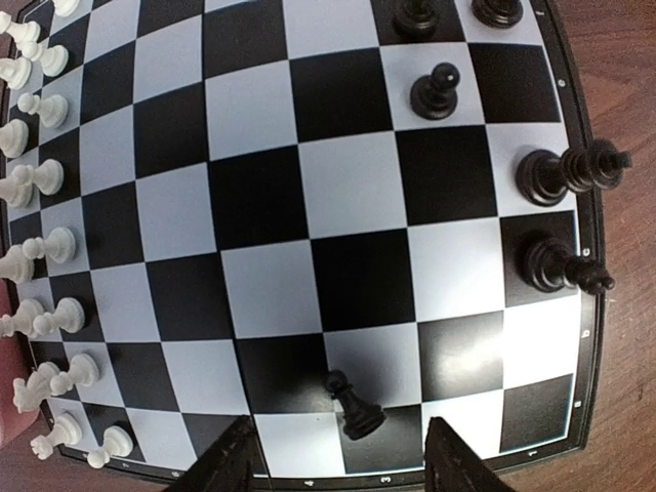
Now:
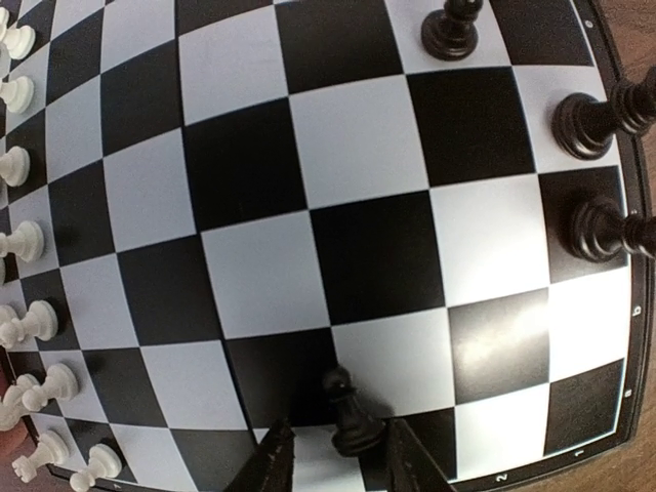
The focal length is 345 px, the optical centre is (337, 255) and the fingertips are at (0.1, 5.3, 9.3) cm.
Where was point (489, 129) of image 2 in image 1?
[461, 179]
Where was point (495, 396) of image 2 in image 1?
[456, 397]
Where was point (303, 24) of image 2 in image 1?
[313, 80]
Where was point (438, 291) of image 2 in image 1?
[410, 309]
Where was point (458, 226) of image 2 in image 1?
[430, 258]
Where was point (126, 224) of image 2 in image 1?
[155, 239]
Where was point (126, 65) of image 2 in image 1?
[157, 99]
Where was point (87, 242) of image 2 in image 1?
[118, 250]
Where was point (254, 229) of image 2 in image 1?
[265, 251]
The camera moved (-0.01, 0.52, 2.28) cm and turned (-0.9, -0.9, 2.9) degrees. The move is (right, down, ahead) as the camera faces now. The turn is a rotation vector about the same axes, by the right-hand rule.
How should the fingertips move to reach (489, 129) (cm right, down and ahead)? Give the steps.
Match in image 1: (461, 179)
Lens distortion: too large to triangulate
Estimated depth ≈ 8.2 cm
Right of the camera ≈ 4.1 cm
Down from the camera ≈ -3.4 cm
Offset = (right, down, depth) − fingertips = (4.1, -3.4, 8.2) − (0.1, 5.3, 9.3) = (4.0, -8.7, -1.1) cm
Would closing now pinch that exact spot? no
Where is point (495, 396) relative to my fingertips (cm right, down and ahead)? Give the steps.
Match in image 1: (456, 397)
Lens distortion: too large to triangulate
Estimated depth ≈ 9.0 cm
Right of the camera ≈ 4.8 cm
Down from the camera ≈ 4.2 cm
Offset = (right, down, depth) − fingertips = (4.8, 4.2, 9.0) − (0.1, 5.3, 9.3) = (4.7, -1.1, -0.3) cm
Would closing now pinch that exact spot? maybe
